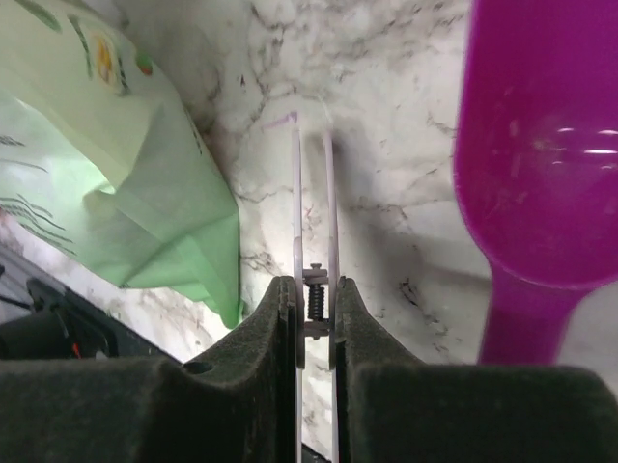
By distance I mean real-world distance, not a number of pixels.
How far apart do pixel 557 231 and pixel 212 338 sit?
24.1 cm

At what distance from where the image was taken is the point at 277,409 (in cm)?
9.0

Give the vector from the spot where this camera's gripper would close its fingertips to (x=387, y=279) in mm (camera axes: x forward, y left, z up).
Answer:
(41, -32, -2)

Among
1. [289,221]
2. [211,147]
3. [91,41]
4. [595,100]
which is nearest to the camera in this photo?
[595,100]

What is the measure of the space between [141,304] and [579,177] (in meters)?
0.332

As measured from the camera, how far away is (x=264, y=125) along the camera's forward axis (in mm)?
219

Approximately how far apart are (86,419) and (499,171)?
4.60 inches

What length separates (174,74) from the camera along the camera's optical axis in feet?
0.846

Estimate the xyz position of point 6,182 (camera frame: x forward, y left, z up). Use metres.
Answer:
(0.198, 0.138, 0.022)

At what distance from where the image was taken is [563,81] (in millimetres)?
108

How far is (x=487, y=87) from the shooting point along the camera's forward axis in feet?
0.351

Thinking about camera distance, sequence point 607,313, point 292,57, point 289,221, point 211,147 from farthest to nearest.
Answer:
point 211,147 > point 289,221 > point 292,57 > point 607,313

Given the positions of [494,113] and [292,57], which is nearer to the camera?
[494,113]

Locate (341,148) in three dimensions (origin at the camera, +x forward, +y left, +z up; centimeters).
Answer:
(19.1, -1.5, 3.8)

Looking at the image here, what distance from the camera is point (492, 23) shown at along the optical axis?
9.8 cm

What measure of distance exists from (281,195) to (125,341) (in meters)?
0.265

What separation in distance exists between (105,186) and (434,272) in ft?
0.438

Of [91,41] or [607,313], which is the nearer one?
[607,313]

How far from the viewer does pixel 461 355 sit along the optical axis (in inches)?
6.86

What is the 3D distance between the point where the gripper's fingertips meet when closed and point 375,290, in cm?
5.5

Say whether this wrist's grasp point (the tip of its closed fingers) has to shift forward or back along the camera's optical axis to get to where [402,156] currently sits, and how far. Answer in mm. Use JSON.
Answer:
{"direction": "forward", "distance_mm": 23}

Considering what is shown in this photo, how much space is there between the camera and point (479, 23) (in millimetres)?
97

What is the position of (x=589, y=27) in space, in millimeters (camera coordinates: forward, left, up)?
(100, -70, 51)

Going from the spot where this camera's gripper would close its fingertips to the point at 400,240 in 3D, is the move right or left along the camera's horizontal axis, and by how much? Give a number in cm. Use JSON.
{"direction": "right", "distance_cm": 3.6}

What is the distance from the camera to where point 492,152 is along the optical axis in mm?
117

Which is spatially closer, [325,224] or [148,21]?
[325,224]

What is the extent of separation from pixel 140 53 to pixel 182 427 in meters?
0.212
